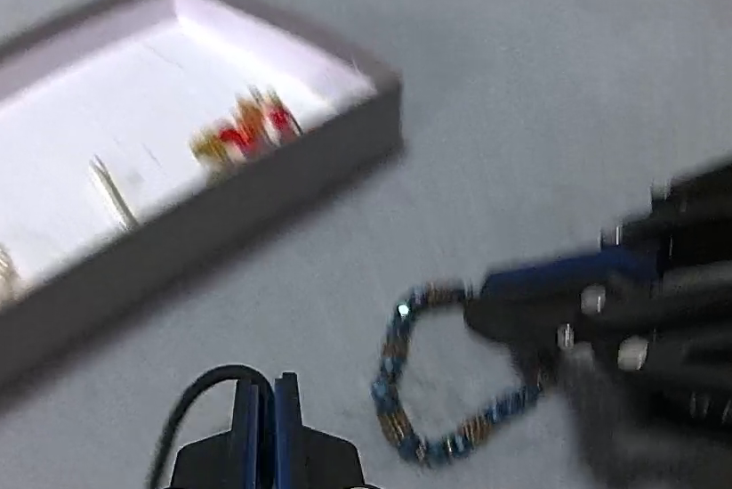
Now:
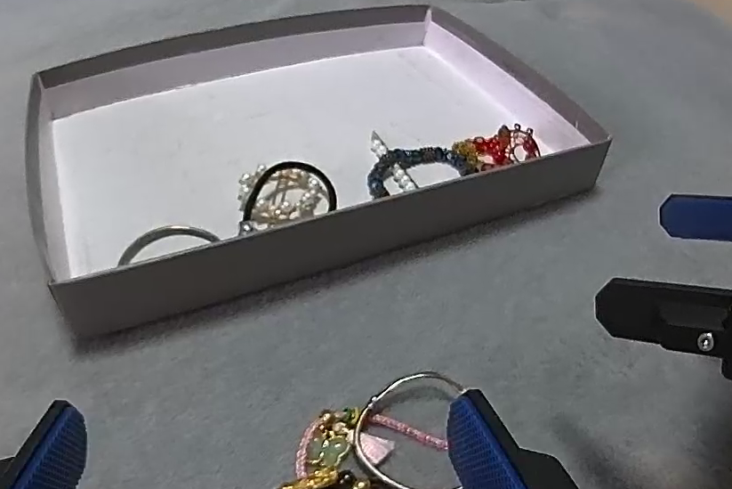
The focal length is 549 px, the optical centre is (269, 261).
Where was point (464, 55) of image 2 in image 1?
[217, 21]
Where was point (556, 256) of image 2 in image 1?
[335, 271]
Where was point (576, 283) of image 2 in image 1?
[363, 301]
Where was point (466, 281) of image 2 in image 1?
[195, 351]
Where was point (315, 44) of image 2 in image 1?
[36, 65]
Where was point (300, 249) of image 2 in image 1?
out of view
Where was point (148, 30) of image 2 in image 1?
out of view
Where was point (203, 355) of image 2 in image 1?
out of view
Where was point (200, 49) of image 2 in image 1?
out of view
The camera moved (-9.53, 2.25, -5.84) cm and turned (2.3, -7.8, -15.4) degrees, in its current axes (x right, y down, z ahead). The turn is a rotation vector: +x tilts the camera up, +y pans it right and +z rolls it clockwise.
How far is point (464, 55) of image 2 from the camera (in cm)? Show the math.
Match in image 1: (217, 21)
Lens distortion: too large to triangulate
Depth ~ 35.9 cm
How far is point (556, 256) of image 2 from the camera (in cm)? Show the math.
Match in image 1: (335, 271)
Lens distortion: too large to triangulate
Depth ~ 24.3 cm
